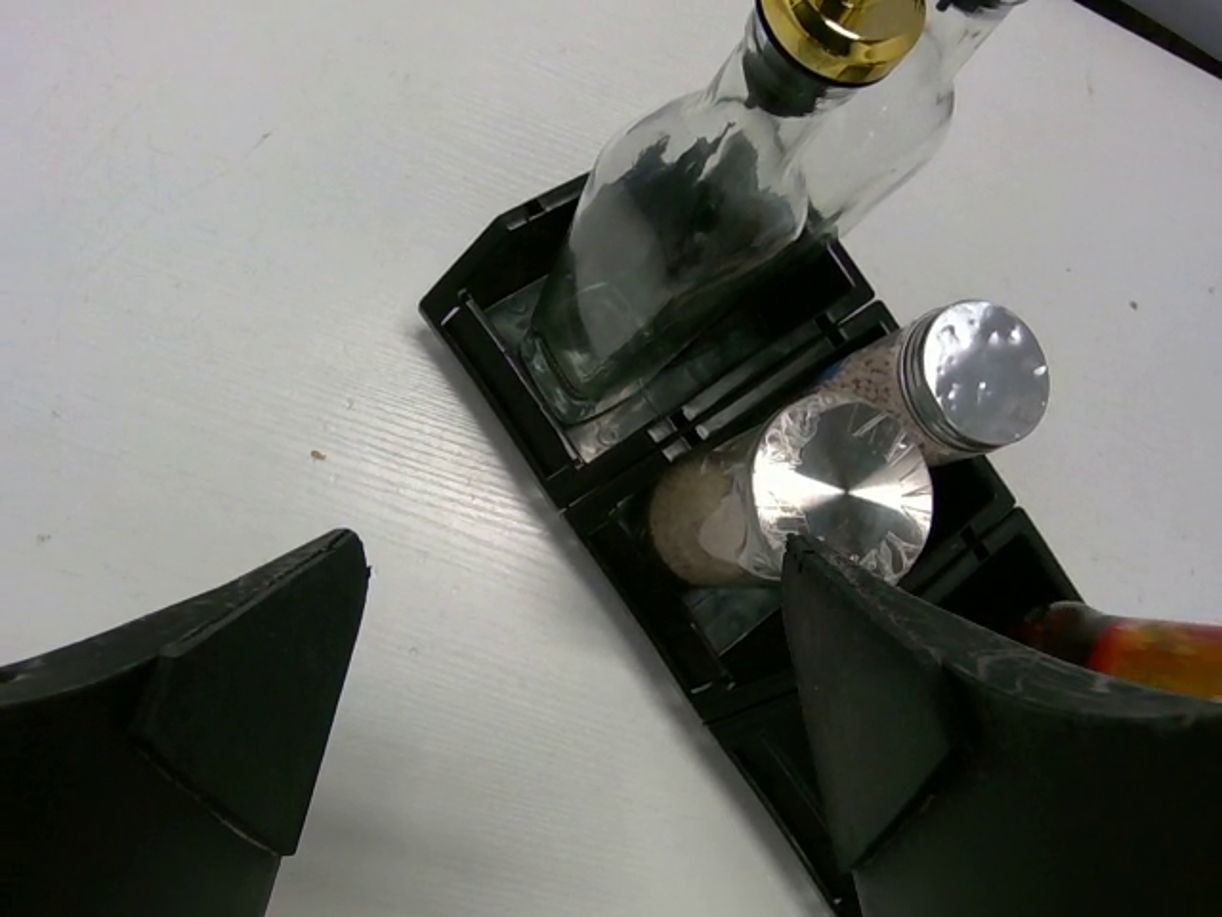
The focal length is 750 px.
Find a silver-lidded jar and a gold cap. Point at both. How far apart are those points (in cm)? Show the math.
Silver-lidded jar: pixel (961, 373), depth ≈ 27.3 cm
Gold cap: pixel (850, 42), depth ≈ 14.7 cm
Offset in the image plane ≈ 9.7 cm
Depth offset = 27.3 - 14.7 = 12.6 cm
Straight-line distance = √(offset in the image plane² + depth offset²) = √(9.7² + 12.6²) = 15.9 cm
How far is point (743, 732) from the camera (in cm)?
34.5
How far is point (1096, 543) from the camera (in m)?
0.461
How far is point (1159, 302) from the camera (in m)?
0.508
